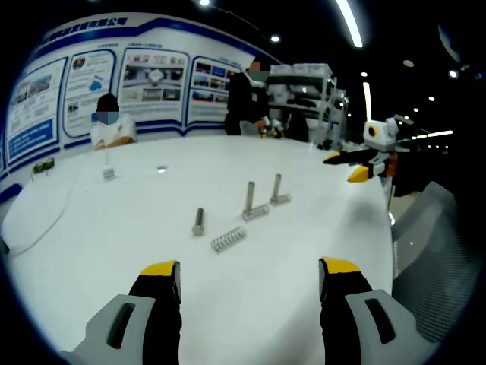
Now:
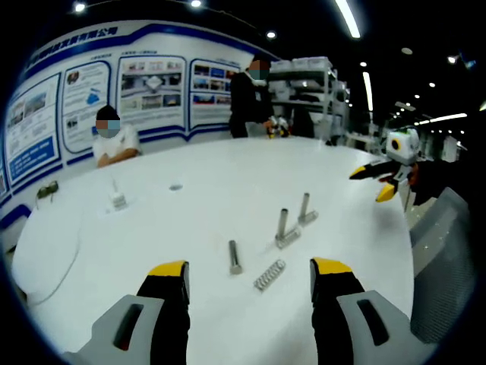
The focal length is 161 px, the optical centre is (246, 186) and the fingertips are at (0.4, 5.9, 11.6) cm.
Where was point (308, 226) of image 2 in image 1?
[280, 206]
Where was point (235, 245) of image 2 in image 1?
[202, 212]
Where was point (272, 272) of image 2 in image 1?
[232, 237]
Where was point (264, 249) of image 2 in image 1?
[229, 219]
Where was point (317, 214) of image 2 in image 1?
[290, 197]
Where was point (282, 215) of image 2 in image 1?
[248, 188]
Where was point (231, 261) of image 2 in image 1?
[195, 223]
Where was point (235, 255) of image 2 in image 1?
[199, 219]
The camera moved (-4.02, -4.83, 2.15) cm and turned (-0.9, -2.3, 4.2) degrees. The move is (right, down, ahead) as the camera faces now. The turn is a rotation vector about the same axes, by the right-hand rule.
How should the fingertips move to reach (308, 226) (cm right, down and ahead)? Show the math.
Match in image 1: (280, 206)
Lens distortion: too large to triangulate
Estimated depth ≈ 29.2 cm
Right of the camera ≈ 12.1 cm
Down from the camera ≈ 7.8 cm
From the fingertips = (right, down, depth) − fingertips = (12.1, 7.8, 29.2) − (0.4, 5.9, 11.6) = (11.7, 1.9, 17.6) cm
Between the fingers? no
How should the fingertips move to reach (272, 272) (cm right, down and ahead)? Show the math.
Match in image 1: (232, 237)
Lens distortion: too large to triangulate
Estimated depth ≈ 19.8 cm
Right of the camera ≈ 3.6 cm
Down from the camera ≈ 11.9 cm
From the fingertips = (right, down, depth) − fingertips = (3.6, 11.9, 19.8) − (0.4, 5.9, 11.6) = (3.2, 6.0, 8.2) cm
Between the fingers? no
